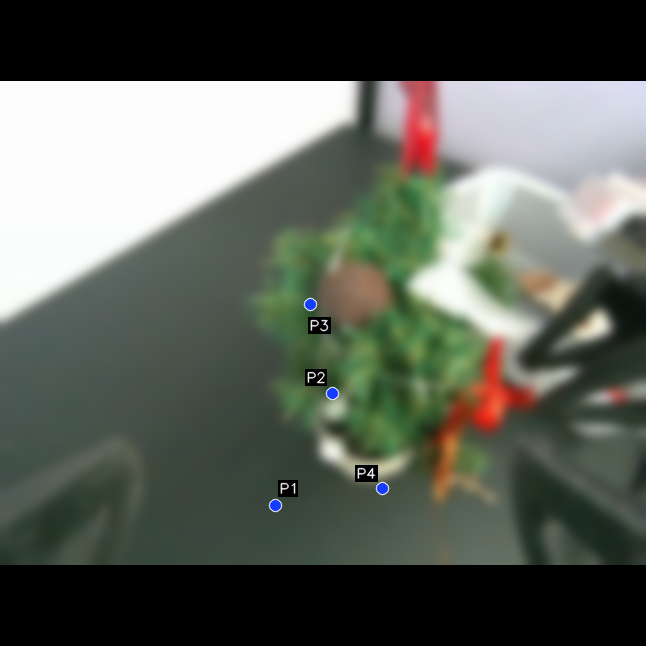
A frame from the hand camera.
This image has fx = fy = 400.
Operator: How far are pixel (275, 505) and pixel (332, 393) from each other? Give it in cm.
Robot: 21.5 cm
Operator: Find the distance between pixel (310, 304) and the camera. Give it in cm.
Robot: 23.3 cm
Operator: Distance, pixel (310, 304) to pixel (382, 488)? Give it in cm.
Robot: 24.6 cm
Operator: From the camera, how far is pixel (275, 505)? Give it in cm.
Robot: 38.5 cm
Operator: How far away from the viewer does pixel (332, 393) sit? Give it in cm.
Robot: 22.7 cm
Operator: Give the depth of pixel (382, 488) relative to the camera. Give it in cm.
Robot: 39.3 cm
